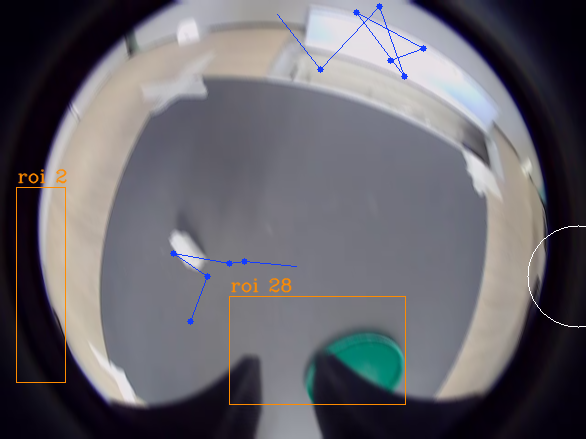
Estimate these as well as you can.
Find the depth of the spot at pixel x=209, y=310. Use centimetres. Roughly 17.6 centimeters.
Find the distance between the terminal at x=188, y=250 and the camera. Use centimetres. Roughly 16.4 centimeters.
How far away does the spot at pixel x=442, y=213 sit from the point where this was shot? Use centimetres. Roughly 20.1 centimeters.
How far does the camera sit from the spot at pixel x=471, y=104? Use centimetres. Roughly 22.4 centimeters.
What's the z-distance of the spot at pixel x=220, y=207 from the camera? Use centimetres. Roughly 19.0 centimeters.
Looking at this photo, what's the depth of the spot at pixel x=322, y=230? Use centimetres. Roughly 19.1 centimeters.
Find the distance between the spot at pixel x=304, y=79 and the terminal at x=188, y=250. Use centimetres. Roughly 21.3 centimeters.
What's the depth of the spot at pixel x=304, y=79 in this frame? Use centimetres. Roughly 24.1 centimeters.
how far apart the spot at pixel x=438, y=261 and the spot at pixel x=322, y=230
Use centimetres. Roughly 11.0 centimeters.
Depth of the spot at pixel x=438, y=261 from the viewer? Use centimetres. Roughly 19.2 centimeters.
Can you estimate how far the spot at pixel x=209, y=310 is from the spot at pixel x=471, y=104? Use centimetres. Roughly 41.5 centimeters.
